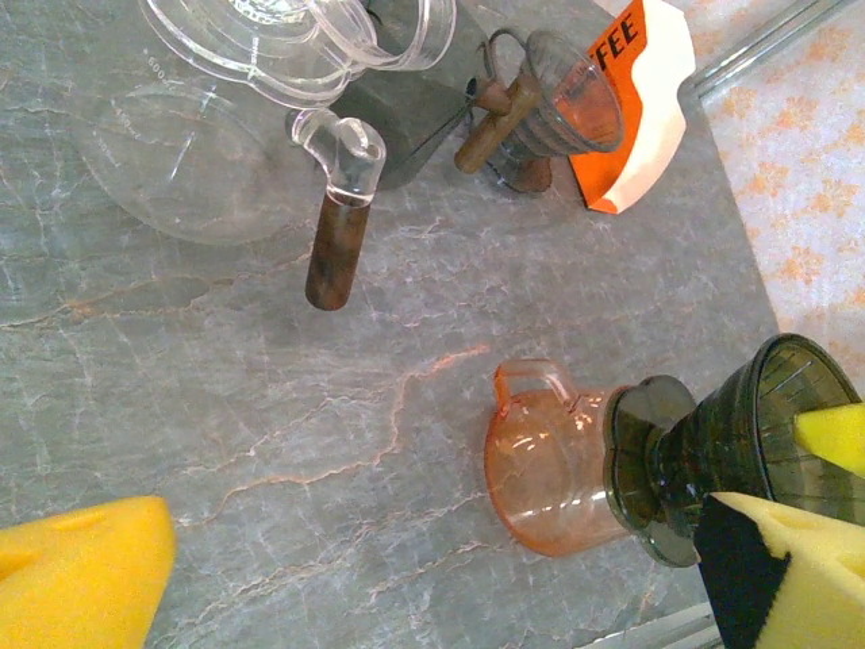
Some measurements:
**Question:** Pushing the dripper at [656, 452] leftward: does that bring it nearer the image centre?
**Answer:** yes

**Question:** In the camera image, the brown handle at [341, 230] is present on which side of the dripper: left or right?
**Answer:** left

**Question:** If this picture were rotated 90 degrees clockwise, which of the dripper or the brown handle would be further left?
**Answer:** the dripper

